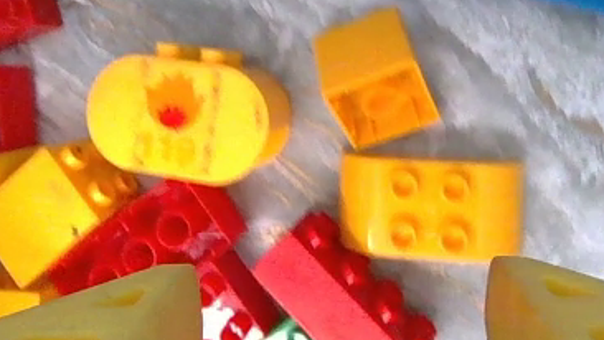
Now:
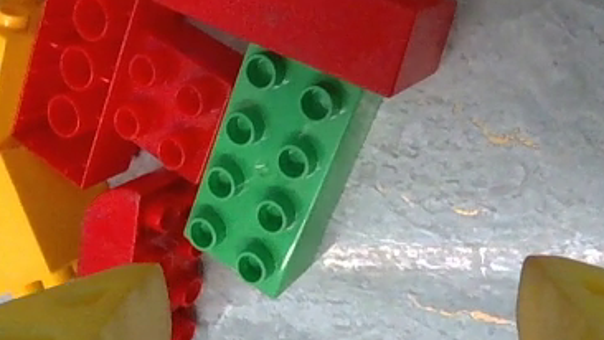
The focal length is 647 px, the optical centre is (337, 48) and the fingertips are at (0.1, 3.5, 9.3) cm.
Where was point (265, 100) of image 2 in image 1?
out of view
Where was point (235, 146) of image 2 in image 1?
out of view
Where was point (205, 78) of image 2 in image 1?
[242, 313]
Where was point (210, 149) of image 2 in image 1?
out of view
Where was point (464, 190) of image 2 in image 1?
out of view
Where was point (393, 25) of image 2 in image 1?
out of view
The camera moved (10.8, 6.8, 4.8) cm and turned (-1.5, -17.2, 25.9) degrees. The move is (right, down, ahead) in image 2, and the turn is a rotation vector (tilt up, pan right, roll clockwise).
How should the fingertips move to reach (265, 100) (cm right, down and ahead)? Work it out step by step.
Same point in image 1: out of view, so can't triangulate
Estimated depth: about 15.8 cm
Right of the camera = (x - centre x) * depth / focal length = (265 - 337) * 15.8 / 647 = -1.8 cm
Down from the camera = (y - centre y) * depth / focal length = (100 - 48) * 15.8 / 647 = 1.3 cm
Offset = (right, down, depth) - fingertips = (-1.8, 1.3, 15.8) - (0.1, 3.5, 9.3) = (-1.9, -2.2, 6.5) cm
Is that point where the fingertips would close? no
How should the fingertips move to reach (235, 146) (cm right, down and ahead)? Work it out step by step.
Same point in image 1: out of view, so can't triangulate
Estimated depth: about 15.8 cm
Right of the camera = (x - centre x) * depth / focal length = (235 - 337) * 15.8 / 647 = -2.5 cm
Down from the camera = (y - centre y) * depth / focal length = (146 - 48) * 15.8 / 647 = 2.4 cm
Offset = (right, down, depth) - fingertips = (-2.5, 2.4, 15.8) - (0.1, 3.5, 9.3) = (-2.6, -1.1, 6.5) cm
Is that point where the fingertips would close? no
